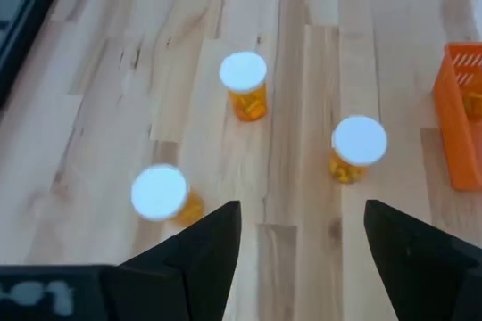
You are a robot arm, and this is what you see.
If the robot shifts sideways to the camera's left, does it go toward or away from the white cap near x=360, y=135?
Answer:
away from
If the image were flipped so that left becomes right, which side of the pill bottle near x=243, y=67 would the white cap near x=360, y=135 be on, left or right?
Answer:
left
